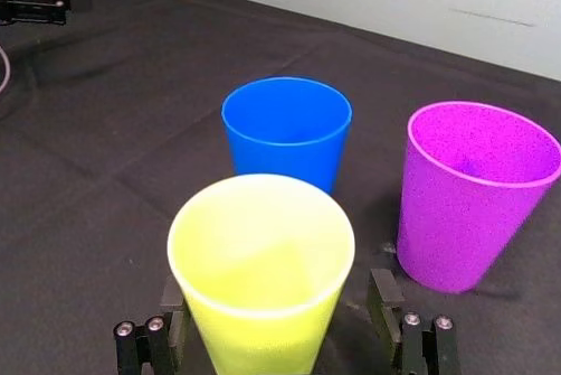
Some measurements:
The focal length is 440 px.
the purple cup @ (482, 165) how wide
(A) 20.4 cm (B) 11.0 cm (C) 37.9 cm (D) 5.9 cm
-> (D)
